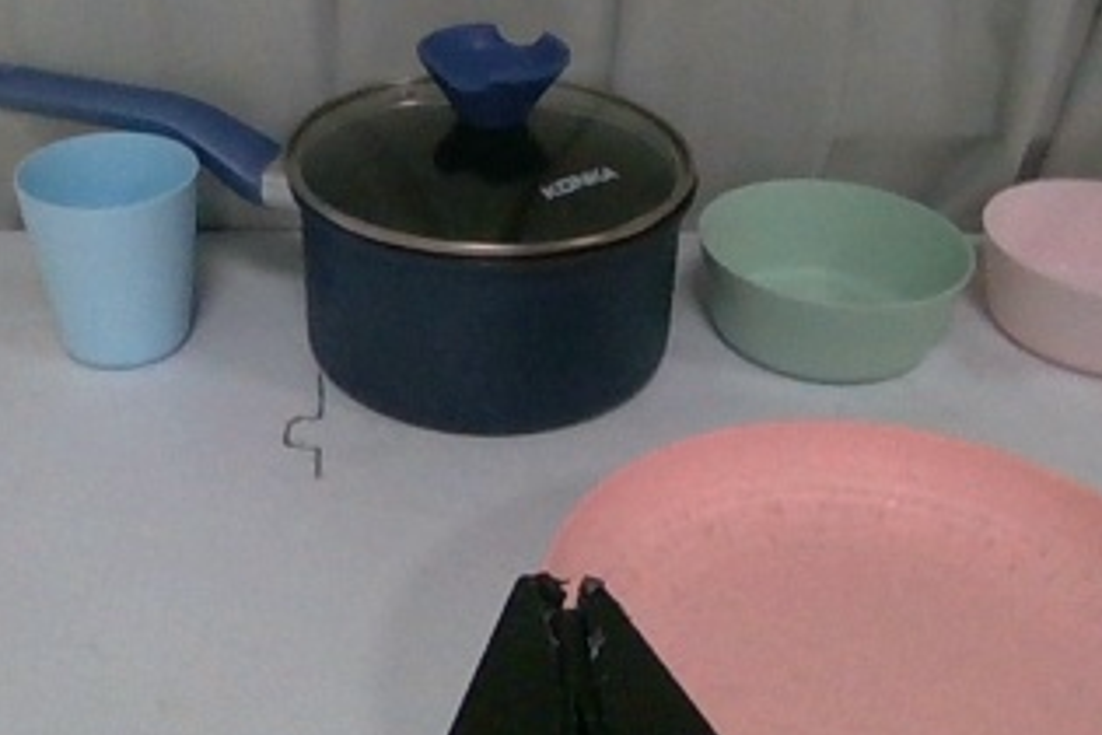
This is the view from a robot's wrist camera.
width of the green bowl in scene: 4.4 in.
